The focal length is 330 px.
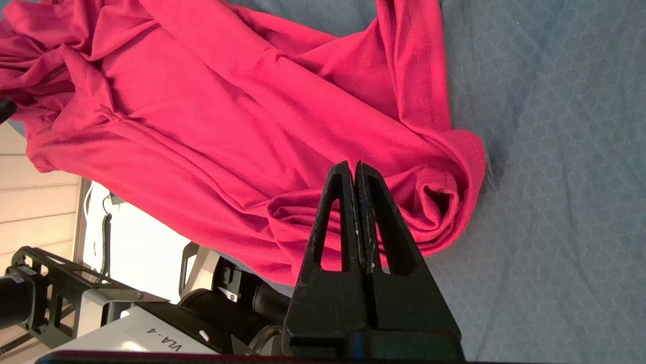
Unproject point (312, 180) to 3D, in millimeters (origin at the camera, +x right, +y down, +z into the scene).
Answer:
(-9, -2, 227)

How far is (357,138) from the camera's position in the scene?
0.681 feet

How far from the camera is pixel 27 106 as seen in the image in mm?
360

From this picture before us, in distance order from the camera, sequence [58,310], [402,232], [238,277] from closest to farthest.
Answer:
[402,232], [58,310], [238,277]

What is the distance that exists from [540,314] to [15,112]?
527 millimetres

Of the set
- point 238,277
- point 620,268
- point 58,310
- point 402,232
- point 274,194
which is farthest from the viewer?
point 238,277

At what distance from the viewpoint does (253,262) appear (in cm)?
26.7

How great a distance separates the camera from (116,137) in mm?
315

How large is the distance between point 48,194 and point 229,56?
4.473ft

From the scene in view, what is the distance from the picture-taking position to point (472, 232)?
202 mm

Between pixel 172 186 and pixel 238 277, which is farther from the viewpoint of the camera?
pixel 238 277

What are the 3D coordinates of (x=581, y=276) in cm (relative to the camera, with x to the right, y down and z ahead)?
(14.2, 5.2, 17.9)

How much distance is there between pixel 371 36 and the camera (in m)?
0.200

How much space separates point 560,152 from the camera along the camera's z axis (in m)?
0.174

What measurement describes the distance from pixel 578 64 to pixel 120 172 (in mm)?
366

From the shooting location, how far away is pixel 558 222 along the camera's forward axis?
18.0cm

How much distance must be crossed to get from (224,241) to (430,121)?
7.28 inches

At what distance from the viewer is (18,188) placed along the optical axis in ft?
3.693

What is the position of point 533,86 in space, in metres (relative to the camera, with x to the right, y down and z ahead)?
(0.113, -0.052, 0.175)

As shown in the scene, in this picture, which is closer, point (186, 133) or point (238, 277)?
point (186, 133)

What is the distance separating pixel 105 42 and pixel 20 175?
1156 millimetres

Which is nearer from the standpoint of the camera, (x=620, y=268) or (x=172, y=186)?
(x=620, y=268)
